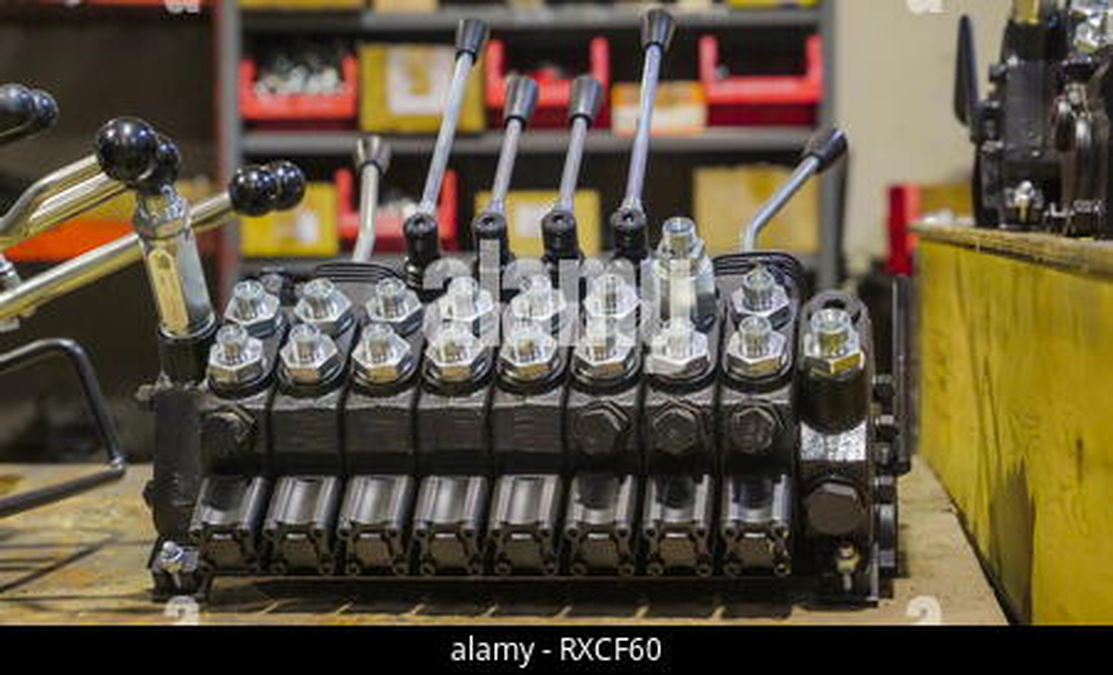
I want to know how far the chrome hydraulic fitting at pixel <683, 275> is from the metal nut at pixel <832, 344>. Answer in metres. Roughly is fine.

Looks like 0.1 m.

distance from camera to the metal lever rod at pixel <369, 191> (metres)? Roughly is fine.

1.7 m from the camera.

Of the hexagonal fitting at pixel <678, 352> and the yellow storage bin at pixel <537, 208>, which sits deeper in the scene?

The yellow storage bin is further away.

